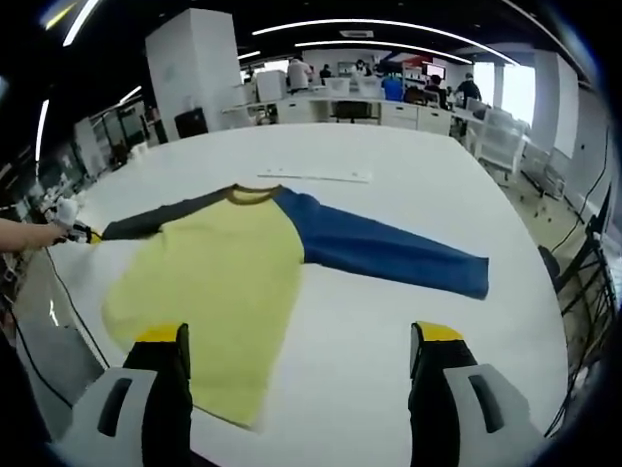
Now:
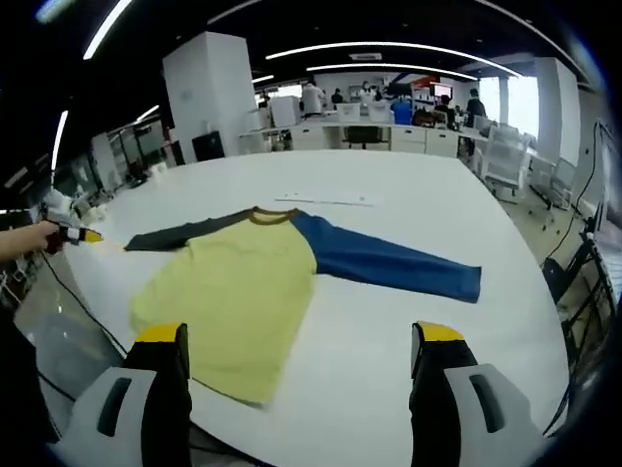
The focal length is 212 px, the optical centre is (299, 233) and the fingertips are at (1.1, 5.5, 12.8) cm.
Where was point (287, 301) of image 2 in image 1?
[272, 295]
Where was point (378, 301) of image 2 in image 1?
[373, 296]
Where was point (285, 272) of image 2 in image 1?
[268, 261]
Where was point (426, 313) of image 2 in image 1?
[426, 311]
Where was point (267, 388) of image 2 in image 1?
[255, 405]
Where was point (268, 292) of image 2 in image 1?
[249, 286]
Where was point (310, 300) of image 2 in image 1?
[298, 294]
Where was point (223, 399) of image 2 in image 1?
[209, 418]
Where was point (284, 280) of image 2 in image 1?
[267, 271]
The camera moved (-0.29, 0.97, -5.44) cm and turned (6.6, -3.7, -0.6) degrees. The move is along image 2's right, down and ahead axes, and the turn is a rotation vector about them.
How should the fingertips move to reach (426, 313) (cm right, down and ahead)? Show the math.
In image 1: (426, 311)
Lens distortion: noticeable, but triangulation still works here
Without the rotation = (426, 311) rotated by (-6.6, 3.7, 0.6) degrees = (452, 346)
Parallax in y = 346 - 313 = 33 px
Pixels from centre = 346 - 233 = 113 px
Depth = (focal length · move down - pixels from centre · move ahead) / parallax = (212 · 0.97 - 113 · (-5.44)) / 33 = (205.64 - (-614.72)) / 33 = 820.36 / 33 = 24.9 cm
Right of the camera ≈ 18.1 cm
Down from the camera ≈ 11.5 cm
Offset = (right, down, depth) - fingertips = (18.1, 11.5, 24.9) - (1.1, 5.5, 12.8) = (17.0, 6.0, 12.1) cm
Is that point where the fingertips would close? no
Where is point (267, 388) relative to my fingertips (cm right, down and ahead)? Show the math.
In image 1: (255, 405)
Lens distortion: too large to triangulate
Depth by eye ≈ 20.4 cm
Right of the camera ≈ -3.9 cm
Down from the camera ≈ 18.6 cm
Offset = (right, down, depth) - fingertips = (-3.9, 18.6, 20.4) - (1.1, 5.5, 12.8) = (-5.0, 13.1, 7.6) cm
Is that point where the fingertips would close? no
